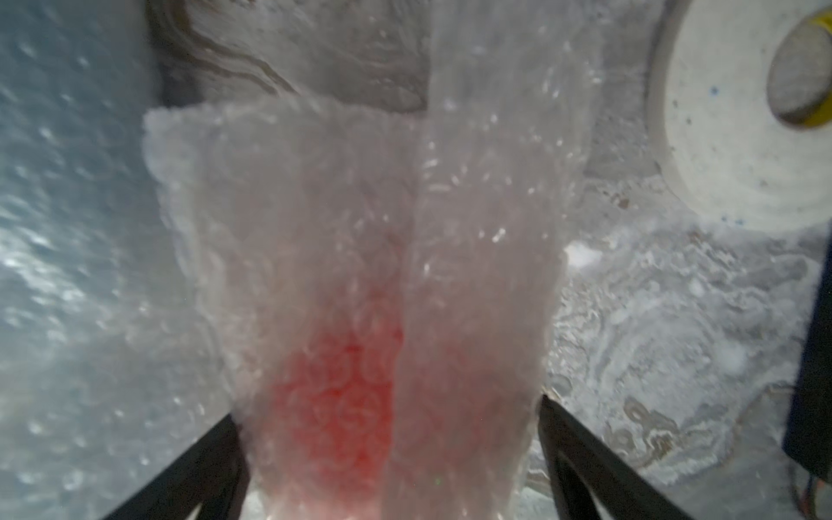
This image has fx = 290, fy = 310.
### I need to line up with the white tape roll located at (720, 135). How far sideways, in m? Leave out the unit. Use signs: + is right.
+0.137

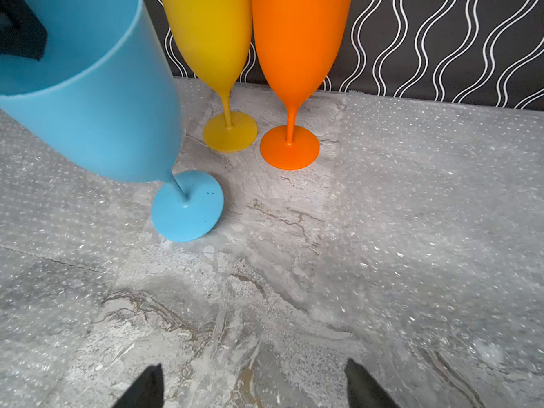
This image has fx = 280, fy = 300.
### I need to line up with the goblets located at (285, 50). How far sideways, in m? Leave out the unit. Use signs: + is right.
+0.018

